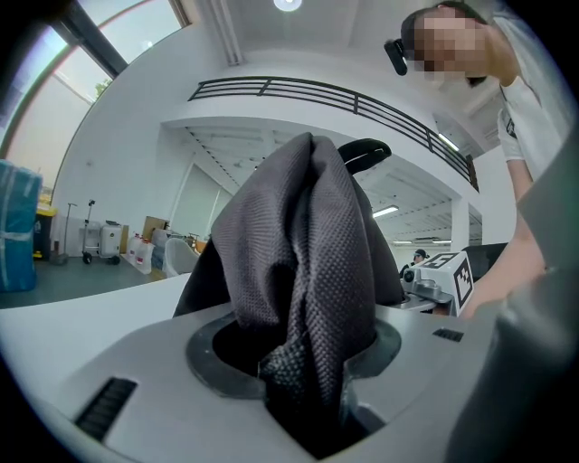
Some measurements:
Operator: Quick one: depth of pixel x=341, y=142 (feet)? Number only.
Robot: 4.9
Operator: Can you tell if pixel x=385, y=184 is more than 20 ft away from the camera? Yes or no?
Robot: No
Operator: Is pixel x=277, y=105 nearer the camera than pixel x=237, y=146 is? Yes or no?
Robot: Yes
Operator: does pixel x=249, y=171 sit closer to the lens than pixel x=213, y=210 does
Yes or no?
Robot: Yes
Operator: Pixel x=228, y=166 — depth (feet)? Number only.
Robot: 11.8
Operator: How far is pixel x=341, y=142 to pixel x=249, y=171 (feet)? Number only.
Robot: 9.3
